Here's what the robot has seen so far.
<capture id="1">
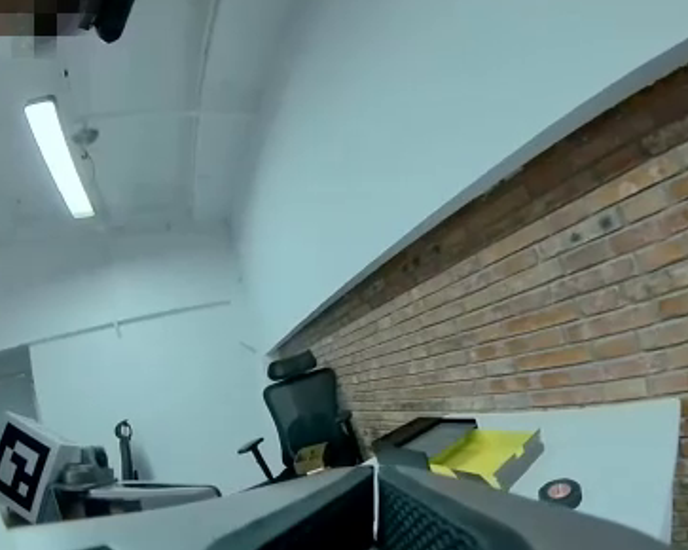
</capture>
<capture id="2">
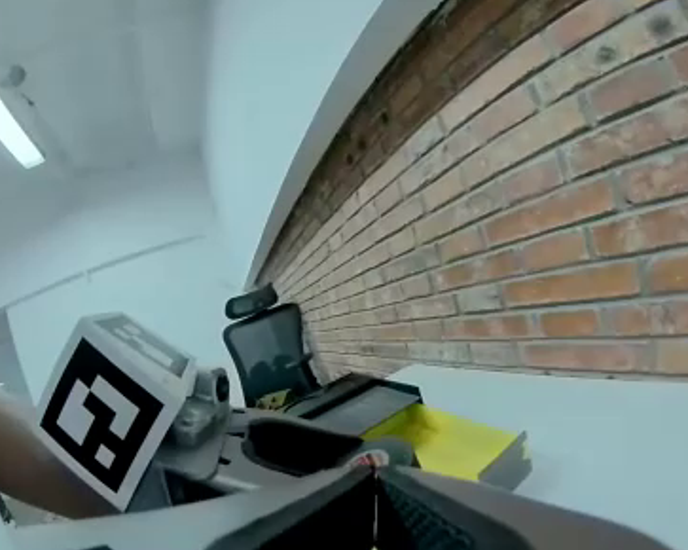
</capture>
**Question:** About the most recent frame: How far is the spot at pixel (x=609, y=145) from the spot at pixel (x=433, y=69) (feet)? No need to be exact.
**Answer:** 1

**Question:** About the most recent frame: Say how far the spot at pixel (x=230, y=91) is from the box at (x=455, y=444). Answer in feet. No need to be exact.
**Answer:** 5

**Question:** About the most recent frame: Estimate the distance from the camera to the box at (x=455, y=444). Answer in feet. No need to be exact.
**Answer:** 1

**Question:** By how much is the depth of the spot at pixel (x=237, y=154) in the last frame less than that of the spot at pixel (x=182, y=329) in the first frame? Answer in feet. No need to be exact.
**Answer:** 4

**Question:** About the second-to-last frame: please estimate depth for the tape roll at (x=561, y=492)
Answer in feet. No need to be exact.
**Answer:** 1

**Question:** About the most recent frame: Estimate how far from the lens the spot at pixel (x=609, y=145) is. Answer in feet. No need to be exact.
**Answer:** 1

